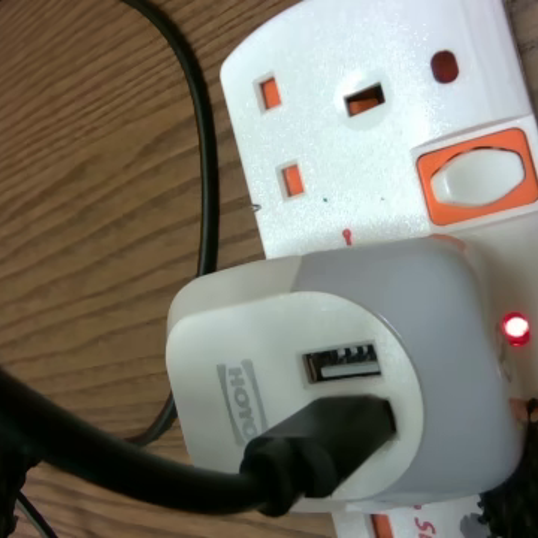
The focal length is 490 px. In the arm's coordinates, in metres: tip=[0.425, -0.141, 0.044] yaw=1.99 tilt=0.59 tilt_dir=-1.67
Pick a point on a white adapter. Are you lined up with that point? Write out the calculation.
White adapter: pixel (301, 329)
Where the gripper would land: (260, 444)
Gap right in the picture ≈ 0.010 m
Gap up in the picture ≈ 0.026 m
Picture right, in the arm's axes = (cos(yaw), sin(yaw)) = (cos(1.99), sin(1.99)) = (-0.407, 0.913)
Picture up, in the arm's axes = (-sin(yaw), cos(yaw)) = (-0.913, -0.407)
Move = gap right × picture right + gap up × picture up = 0.010 × (-0.407, 0.913) + 0.026 × (-0.913, -0.407) = (-0.028, -0.001) m
Target = tip + move = (0.425, -0.141) + (-0.028, -0.001) = (0.397, -0.142) m
Length of the move = √((-0.028)² + (-0.001)²) = 0.028 m
Lined up (within 0.02 m)? 0.028 ≥ 0.02, so no
